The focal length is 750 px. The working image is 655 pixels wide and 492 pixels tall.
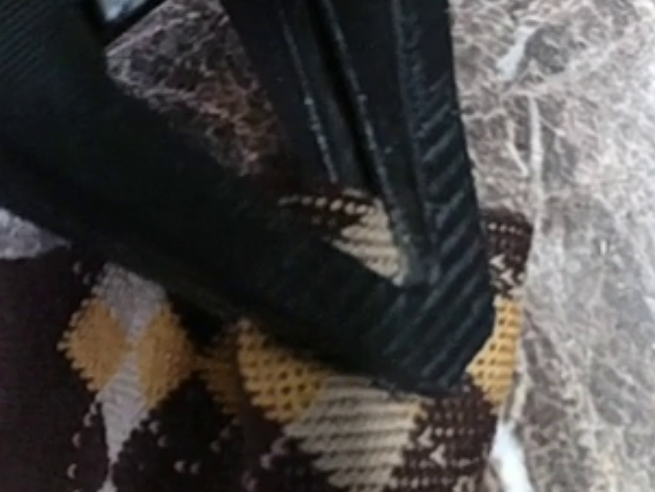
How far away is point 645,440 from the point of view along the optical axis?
0.356ft

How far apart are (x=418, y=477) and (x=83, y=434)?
6.1 cm

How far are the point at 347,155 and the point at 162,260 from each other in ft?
0.103

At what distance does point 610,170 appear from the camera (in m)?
0.117

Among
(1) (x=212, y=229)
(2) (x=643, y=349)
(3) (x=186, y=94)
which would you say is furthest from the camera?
(3) (x=186, y=94)

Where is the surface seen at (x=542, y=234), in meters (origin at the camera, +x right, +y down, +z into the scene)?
(0.035, -0.002, 0.119)

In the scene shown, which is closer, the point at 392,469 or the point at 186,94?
the point at 392,469

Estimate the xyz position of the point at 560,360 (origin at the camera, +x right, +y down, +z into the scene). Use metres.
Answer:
(0.037, 0.018, 0.114)

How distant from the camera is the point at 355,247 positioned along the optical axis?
0.085m

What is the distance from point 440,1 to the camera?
0.265 feet

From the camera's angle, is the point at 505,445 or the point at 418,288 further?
the point at 505,445

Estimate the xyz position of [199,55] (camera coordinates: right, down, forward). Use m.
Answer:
(-0.025, -0.037, 0.140)

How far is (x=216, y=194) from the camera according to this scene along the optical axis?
0.220 ft

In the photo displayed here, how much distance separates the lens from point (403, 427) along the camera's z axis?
8.8cm

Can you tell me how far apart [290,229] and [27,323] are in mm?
79

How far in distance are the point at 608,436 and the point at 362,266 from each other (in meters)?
0.057

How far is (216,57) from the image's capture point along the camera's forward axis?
0.457 feet

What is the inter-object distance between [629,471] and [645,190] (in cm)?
4.5

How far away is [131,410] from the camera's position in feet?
0.372

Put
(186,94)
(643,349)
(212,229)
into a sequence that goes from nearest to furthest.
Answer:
(212,229), (643,349), (186,94)

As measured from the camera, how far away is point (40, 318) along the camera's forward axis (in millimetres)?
129

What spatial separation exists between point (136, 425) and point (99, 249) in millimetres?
53
